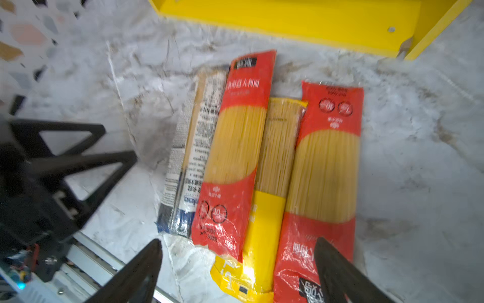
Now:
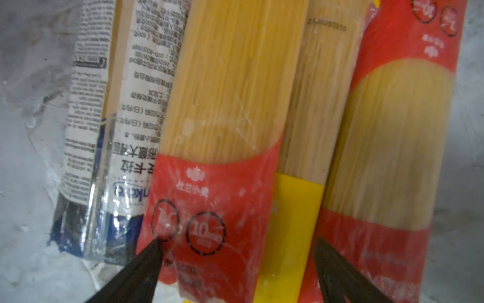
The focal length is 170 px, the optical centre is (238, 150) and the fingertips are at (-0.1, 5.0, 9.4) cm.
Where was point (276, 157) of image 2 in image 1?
[251, 181]
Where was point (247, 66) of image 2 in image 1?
[238, 142]
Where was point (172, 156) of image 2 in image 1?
[207, 182]
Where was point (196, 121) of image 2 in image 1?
[217, 167]
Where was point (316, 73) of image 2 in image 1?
[273, 142]
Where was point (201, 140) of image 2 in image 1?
[219, 174]
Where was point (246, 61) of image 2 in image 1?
[238, 141]
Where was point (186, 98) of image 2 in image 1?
[214, 158]
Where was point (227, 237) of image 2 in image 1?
[228, 216]
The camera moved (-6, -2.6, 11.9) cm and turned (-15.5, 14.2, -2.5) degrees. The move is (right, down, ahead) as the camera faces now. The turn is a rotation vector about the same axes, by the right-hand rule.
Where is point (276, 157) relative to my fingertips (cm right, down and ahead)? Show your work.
Match in image 1: (251, 181)
Lens distortion: small
With the camera's turn undone = (251, 181) rotated by (15.5, -14.2, 2.5) degrees = (208, 134)
Shift in x = 208 - 276 = -68 px
Pixels from centre = 208 - 238 = -30 px
Depth = (focal length * move right - pixels from centre * move ahead) / shift = (170 * (-6) - (-30) * 11.9) / (-68) = (-1020 - (-357)) / (-68) = -663 / (-68) = 9.8 cm
Right of the camera = (x - centre x) * depth / focal length = (276 - 238) * 9.8 / 170 = 2.2 cm
Down from the camera = (y - centre y) * depth / focal length = (157 - 150) * 9.8 / 170 = 0.4 cm
Offset = (right, down, depth) - fingertips = (2.2, 0.4, 9.8) - (-0.1, 5.0, 9.4) = (2.3, -4.6, 0.4) cm
If I closed now, would that point be between the fingertips? no
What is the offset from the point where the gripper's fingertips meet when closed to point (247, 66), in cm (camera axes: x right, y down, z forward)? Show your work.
Match in image 1: (238, 142)
Lens distortion: small
With the camera's turn undone = (238, 142) rotated by (15.5, -14.2, 2.5) degrees = (195, 92)
Shift in x = 195 - 247 = -52 px
Pixels from centre = 195 - 238 = -43 px
Depth = (focal length * move right - pixels from centre * move ahead) / shift = (170 * (-6) - (-43) * 11.9) / (-52) = (-1020 - (-511.7)) / (-52) = -508.3 / (-52) = 9.8 cm
Right of the camera ≈ 0.5 cm
Down from the camera ≈ -4.5 cm
Offset = (right, down, depth) - fingertips = (0.5, -4.5, 9.8) - (-0.1, 5.0, 9.4) = (0.6, -9.5, 0.4) cm
If I closed now, would that point be between the fingertips? no
